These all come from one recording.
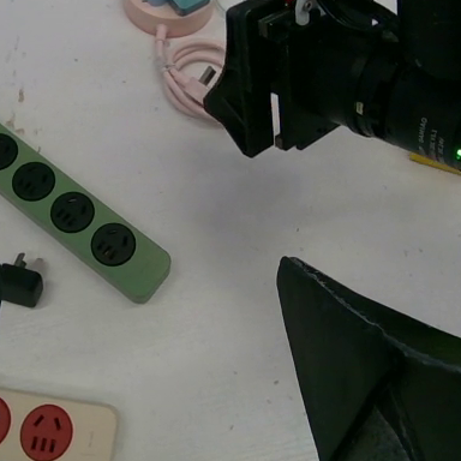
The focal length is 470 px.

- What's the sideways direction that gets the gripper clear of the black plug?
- right
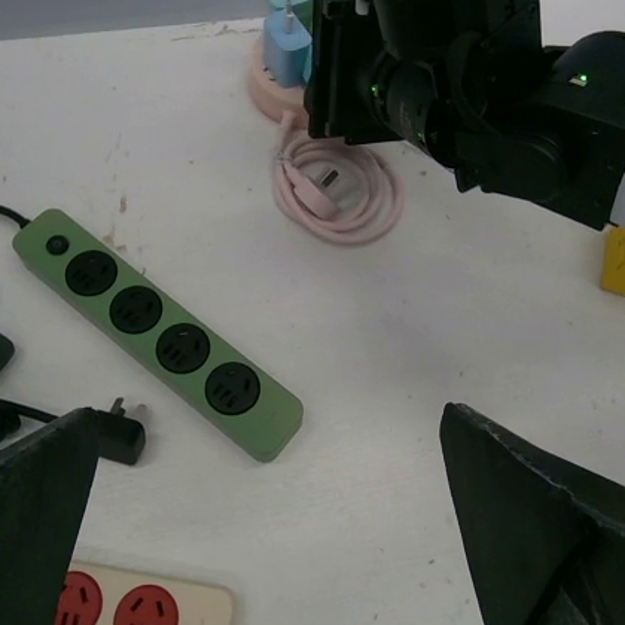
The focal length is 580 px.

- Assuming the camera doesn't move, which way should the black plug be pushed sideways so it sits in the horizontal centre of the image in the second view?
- right
